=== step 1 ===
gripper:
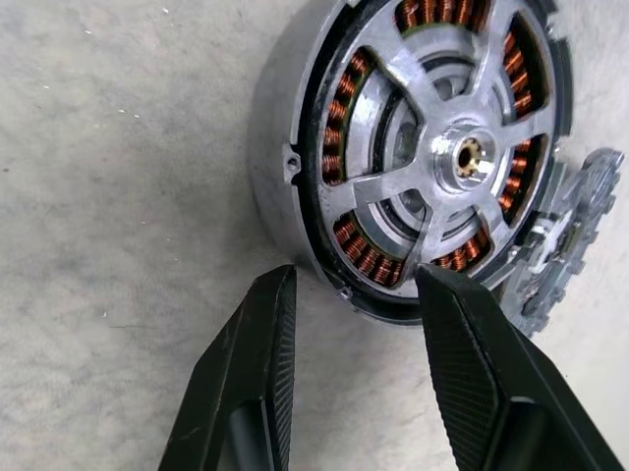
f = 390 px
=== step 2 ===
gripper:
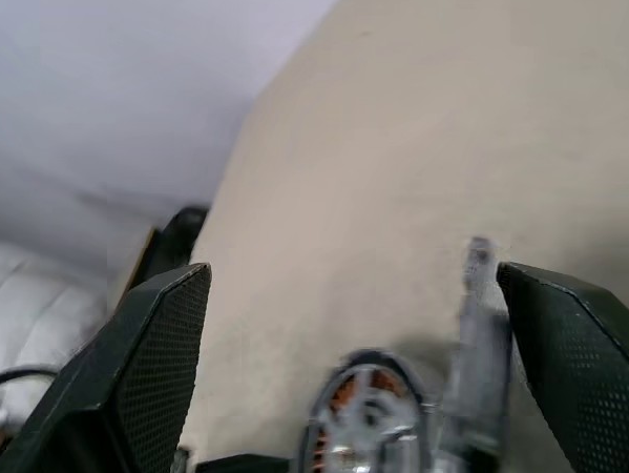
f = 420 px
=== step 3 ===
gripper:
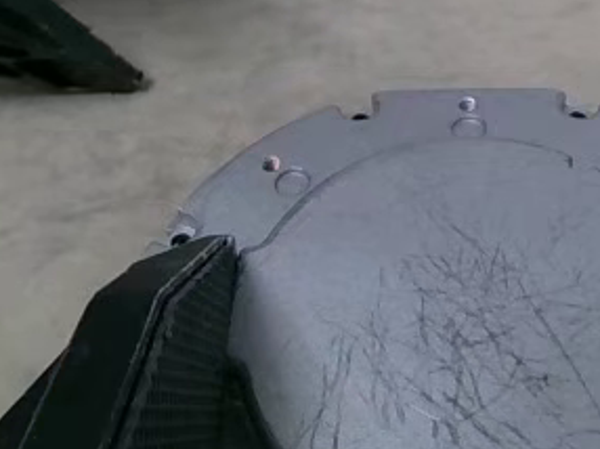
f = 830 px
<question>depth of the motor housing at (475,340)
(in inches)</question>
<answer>Around 3.7 inches.</answer>
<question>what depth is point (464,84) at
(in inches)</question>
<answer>Around 6.0 inches.</answer>
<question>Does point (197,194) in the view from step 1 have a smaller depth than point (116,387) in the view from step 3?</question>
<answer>No.</answer>
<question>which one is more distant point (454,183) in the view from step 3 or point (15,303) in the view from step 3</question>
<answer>Point (15,303) in the view from step 3.</answer>
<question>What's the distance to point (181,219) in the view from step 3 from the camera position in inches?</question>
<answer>Around 4.5 inches.</answer>
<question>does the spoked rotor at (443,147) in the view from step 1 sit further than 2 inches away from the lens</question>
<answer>Yes.</answer>
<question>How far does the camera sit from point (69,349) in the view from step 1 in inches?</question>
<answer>Around 3.6 inches.</answer>
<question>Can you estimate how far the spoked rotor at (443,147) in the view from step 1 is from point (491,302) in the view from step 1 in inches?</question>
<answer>Around 1.7 inches.</answer>
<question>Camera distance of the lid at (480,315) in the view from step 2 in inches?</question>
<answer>Around 3.7 inches.</answer>
